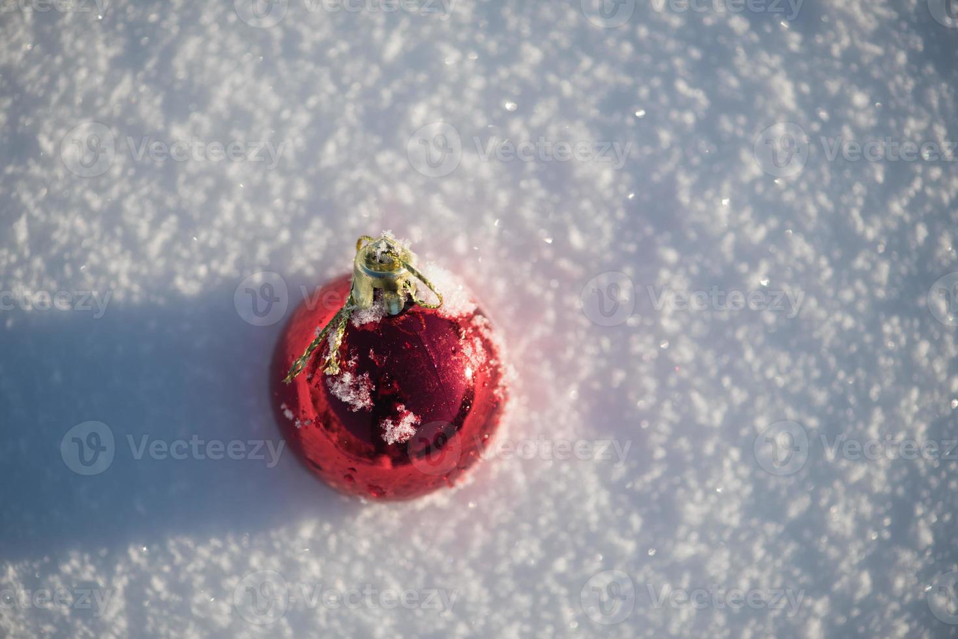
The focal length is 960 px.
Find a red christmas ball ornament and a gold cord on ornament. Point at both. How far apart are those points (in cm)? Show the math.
Red christmas ball ornament: pixel (389, 377), depth ≈ 23.8 cm
Gold cord on ornament: pixel (365, 280), depth ≈ 22.2 cm
Gap across the image ≈ 2.4 cm
Depth gap = 23.8 − 22.2 = 1.6 cm
Total distance = √(gap across the image² + depth gap²) = √(2.4² + 1.6²) = 2.9 cm
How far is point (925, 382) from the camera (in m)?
0.30
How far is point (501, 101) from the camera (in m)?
0.30
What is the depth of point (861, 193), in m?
0.30
